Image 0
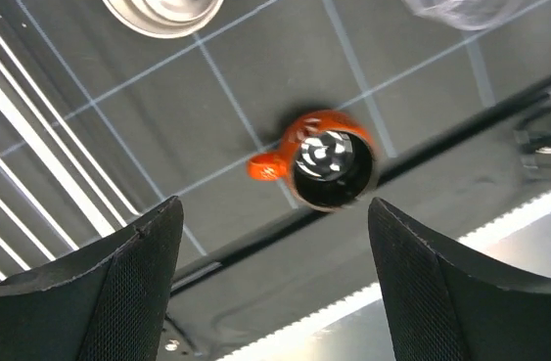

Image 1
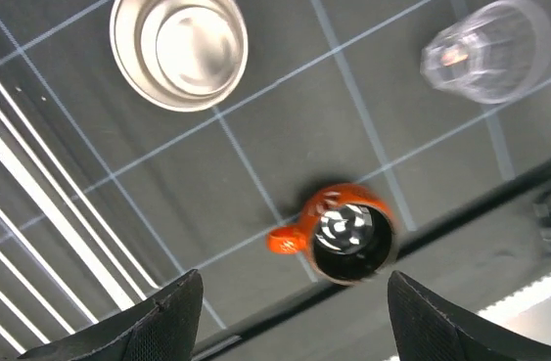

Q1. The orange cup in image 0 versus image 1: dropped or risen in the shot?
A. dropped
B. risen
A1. B

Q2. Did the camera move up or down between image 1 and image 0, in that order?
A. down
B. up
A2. A

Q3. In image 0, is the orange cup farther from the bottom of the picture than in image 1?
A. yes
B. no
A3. A

